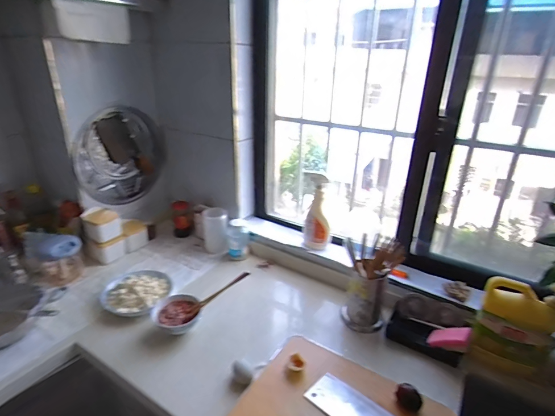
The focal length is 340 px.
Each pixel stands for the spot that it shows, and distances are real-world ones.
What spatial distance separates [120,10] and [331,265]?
1.003 m

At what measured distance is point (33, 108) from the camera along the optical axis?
1140 mm

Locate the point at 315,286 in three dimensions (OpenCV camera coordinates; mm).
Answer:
(131, 266, 1170)

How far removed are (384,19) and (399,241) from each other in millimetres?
681

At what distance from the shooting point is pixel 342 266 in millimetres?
1105

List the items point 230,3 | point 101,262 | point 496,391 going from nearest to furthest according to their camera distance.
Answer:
point 496,391 → point 230,3 → point 101,262

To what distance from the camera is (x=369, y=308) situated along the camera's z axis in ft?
3.014

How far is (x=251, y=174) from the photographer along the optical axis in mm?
1284

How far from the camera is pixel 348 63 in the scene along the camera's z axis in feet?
3.671

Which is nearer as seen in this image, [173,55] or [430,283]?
[430,283]

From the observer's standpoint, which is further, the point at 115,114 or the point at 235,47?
the point at 115,114

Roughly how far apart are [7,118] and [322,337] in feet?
4.910

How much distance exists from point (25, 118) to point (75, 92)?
235mm

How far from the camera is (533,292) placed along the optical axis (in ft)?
2.590

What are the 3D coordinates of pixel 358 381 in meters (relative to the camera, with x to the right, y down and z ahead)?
(0.187, 0.399, 0.791)

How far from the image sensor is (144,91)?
4.084ft

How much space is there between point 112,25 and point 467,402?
1.405m

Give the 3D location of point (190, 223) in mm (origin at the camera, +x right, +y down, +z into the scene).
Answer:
(-346, 62, 1368)

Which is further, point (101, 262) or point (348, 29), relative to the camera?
point (101, 262)

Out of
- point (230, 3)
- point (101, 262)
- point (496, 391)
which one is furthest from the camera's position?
point (101, 262)

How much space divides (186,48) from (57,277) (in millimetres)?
877

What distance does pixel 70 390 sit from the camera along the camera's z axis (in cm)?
101.5

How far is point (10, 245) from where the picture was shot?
1146 millimetres
